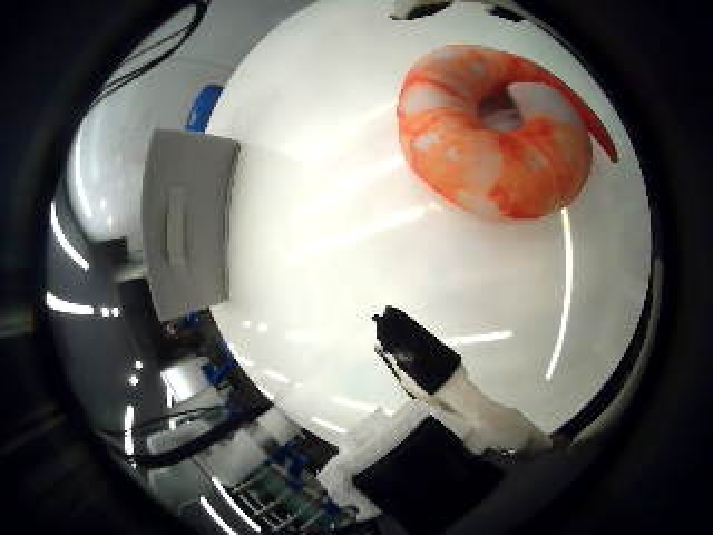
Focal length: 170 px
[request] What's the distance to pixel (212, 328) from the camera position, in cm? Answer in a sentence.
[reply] From where the picture was taken, pixel (212, 328) is about 339.2 centimetres away.
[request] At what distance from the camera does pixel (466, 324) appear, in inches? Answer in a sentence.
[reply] From where the picture was taken, pixel (466, 324) is about 3.7 inches away.
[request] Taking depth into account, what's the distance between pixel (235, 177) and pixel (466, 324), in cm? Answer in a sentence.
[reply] The segment joining pixel (235, 177) and pixel (466, 324) has a length of 36.4 centimetres.
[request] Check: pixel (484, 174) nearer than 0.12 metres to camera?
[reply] yes
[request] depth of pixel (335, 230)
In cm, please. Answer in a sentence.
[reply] Pixel (335, 230) is at a depth of 13.6 centimetres.
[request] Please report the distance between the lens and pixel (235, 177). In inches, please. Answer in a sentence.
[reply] Pixel (235, 177) appears at a camera distance of 9.1 inches.
